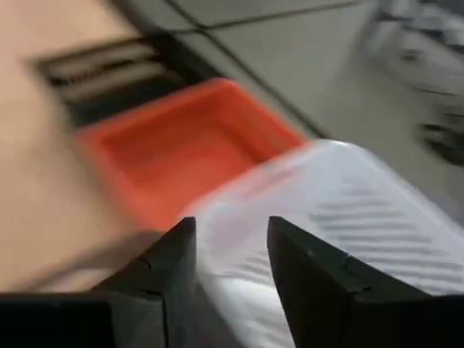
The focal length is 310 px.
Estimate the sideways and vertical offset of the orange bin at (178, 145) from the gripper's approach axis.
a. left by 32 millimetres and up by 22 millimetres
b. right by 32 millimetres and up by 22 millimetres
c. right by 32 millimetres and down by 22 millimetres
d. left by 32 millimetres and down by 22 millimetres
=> d
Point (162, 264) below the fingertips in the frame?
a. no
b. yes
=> b
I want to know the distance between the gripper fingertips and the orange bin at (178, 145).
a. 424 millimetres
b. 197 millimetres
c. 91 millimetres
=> b
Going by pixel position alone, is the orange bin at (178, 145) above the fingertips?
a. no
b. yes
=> b
